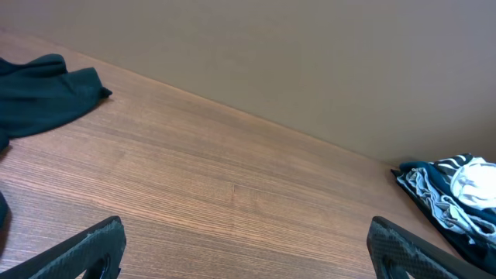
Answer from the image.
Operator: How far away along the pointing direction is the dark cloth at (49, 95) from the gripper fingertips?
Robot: 286 millimetres forward.
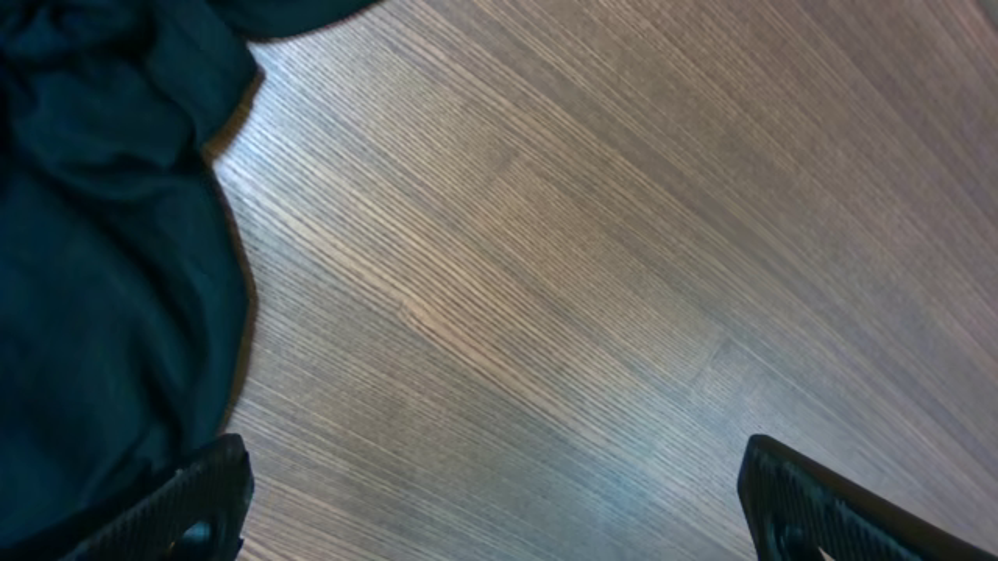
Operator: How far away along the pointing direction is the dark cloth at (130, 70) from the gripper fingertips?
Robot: 135 millimetres forward.
